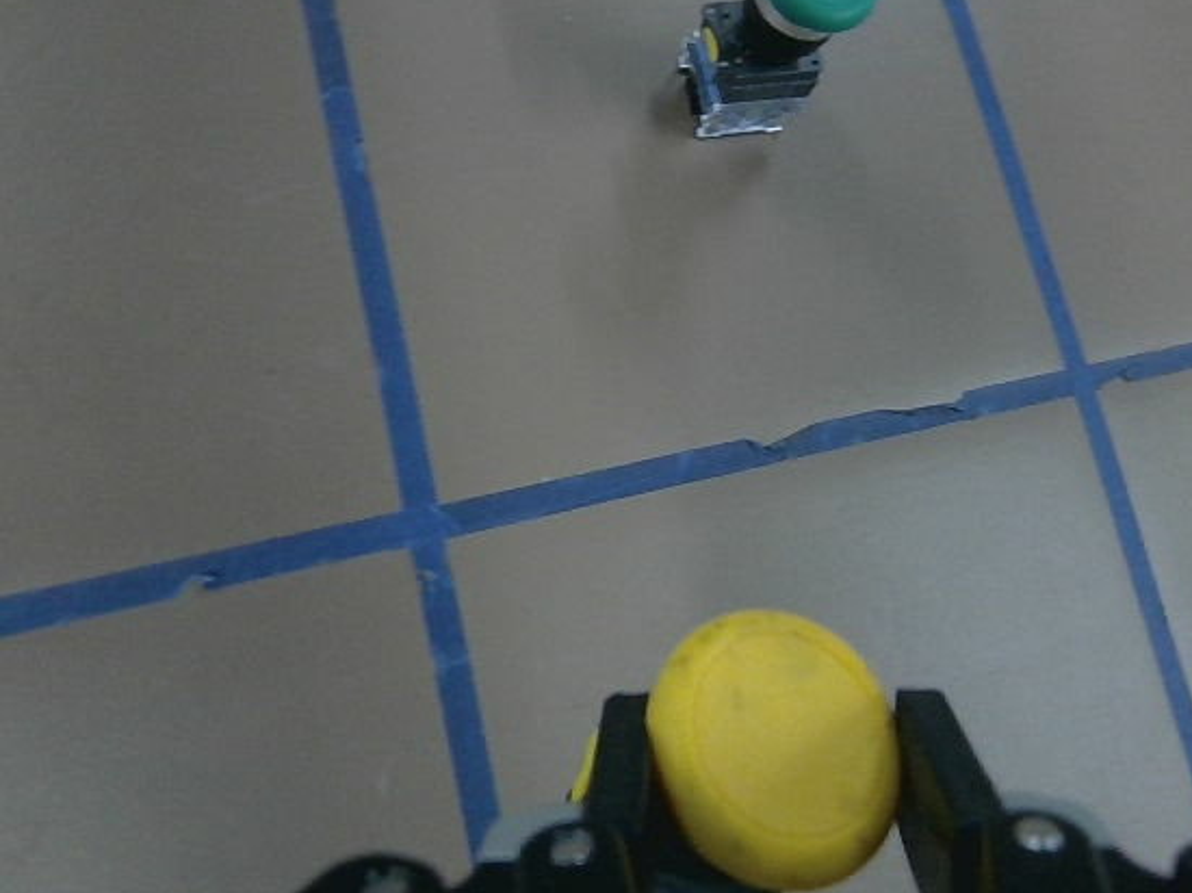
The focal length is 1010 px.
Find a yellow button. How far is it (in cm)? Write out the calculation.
Location: (768, 716)
Edges: (666, 786), (889, 712)
Size in the image = √((889 − 666)² + (786 − 712)²) = 235 px
Actual size ≈ 3.5 cm
Depth = focal length × actual size / size in the image = 1010 × 3.5 / 235 = 15.0 cm
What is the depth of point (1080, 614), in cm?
34.7
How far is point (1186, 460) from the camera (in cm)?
37.6
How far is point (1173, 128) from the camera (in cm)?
41.4
